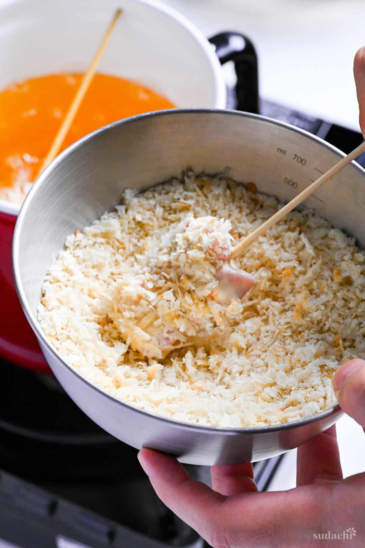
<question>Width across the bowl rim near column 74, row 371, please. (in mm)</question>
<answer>Approximately 159 mm</answer>
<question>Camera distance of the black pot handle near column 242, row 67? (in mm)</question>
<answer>Approximately 520 mm</answer>
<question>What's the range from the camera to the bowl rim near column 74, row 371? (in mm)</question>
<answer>Approximately 328 mm</answer>
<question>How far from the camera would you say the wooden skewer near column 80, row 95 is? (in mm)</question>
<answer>Approximately 511 mm</answer>
